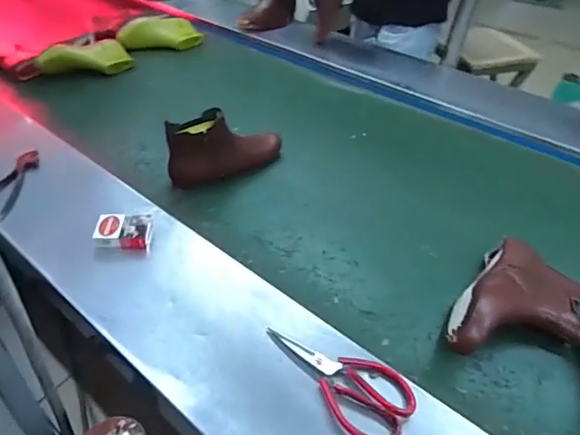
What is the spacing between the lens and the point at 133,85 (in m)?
1.20

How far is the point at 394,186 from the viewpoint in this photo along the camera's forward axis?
0.96 m

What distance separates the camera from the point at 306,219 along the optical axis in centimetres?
88.4

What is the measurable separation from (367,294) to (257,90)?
2.417 feet

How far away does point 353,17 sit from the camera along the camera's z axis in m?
1.66

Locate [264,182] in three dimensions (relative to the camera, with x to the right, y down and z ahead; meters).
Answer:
(-0.059, -0.075, 0.964)

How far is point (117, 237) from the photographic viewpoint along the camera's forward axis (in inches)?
28.23

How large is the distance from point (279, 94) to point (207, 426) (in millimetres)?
942

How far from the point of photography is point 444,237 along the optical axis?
87.3 centimetres

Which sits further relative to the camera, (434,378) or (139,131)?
(139,131)

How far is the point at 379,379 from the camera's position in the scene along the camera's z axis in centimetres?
60.1

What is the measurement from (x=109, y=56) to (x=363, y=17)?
33.25 inches

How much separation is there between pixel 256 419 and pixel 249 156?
0.54m

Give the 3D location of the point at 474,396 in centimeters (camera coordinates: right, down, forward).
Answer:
(24.3, 23.9, 63.7)

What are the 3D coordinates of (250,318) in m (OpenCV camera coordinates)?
(-0.060, 0.149, 0.661)

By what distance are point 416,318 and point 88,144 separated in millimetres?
744

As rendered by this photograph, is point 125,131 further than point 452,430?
Yes

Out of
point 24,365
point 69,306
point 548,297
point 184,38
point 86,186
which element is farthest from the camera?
point 184,38

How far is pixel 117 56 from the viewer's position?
4.129 feet

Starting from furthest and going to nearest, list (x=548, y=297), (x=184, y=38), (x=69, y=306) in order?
(x=184, y=38)
(x=548, y=297)
(x=69, y=306)

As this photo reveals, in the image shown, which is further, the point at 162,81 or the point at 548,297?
the point at 162,81

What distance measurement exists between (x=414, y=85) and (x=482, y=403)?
903mm

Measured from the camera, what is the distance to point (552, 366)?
0.70 metres
